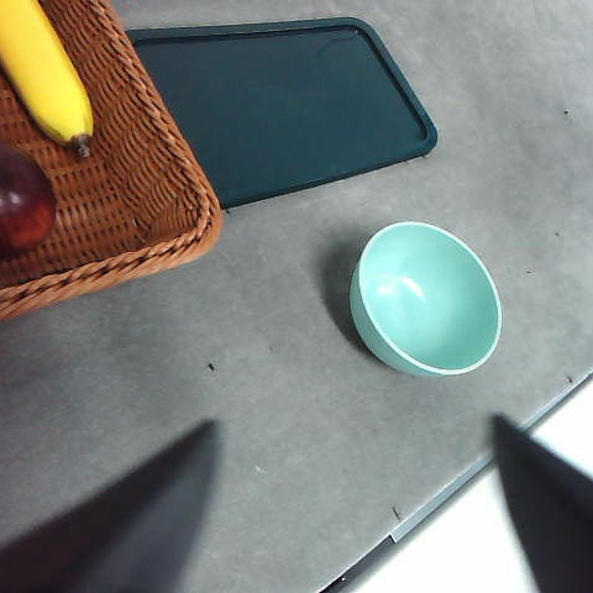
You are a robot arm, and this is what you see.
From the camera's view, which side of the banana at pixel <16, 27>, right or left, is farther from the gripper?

left

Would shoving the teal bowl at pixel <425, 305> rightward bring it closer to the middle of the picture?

no

